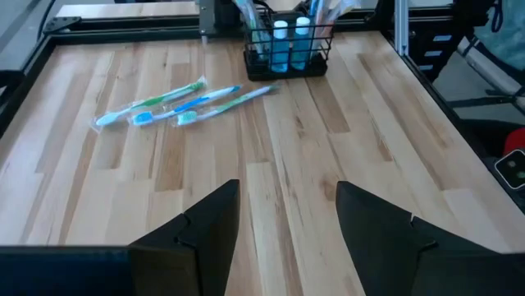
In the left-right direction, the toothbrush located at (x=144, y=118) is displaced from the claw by 19.9 cm to the left.
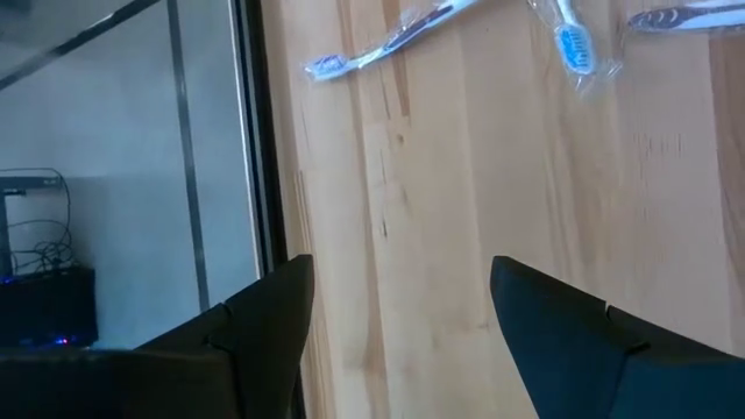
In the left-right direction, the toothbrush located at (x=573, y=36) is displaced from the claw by 10.8 cm to the right.
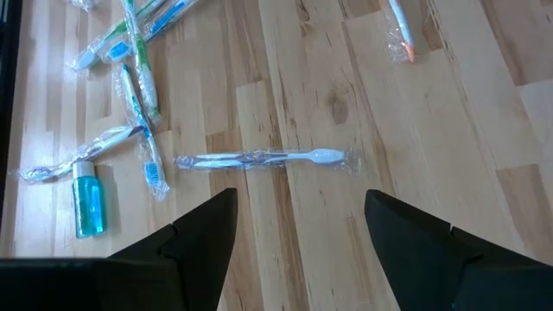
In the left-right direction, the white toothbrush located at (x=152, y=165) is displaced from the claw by 15.5 cm to the left.
